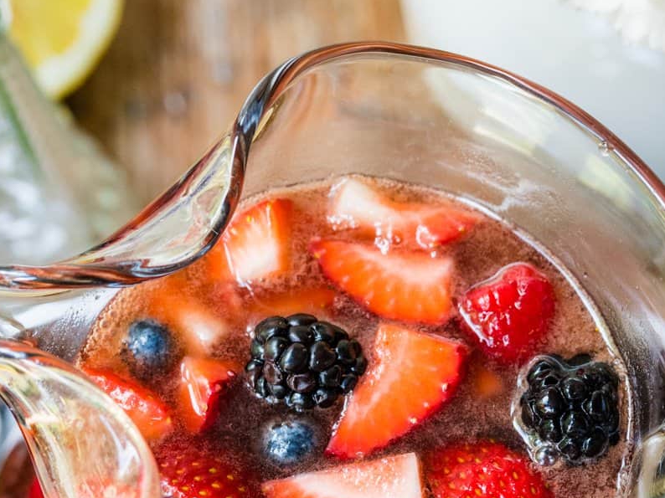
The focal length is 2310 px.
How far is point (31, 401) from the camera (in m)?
0.415
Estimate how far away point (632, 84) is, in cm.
51.3
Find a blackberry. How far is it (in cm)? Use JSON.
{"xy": [303, 361], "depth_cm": 43.8}
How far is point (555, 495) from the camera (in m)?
0.437
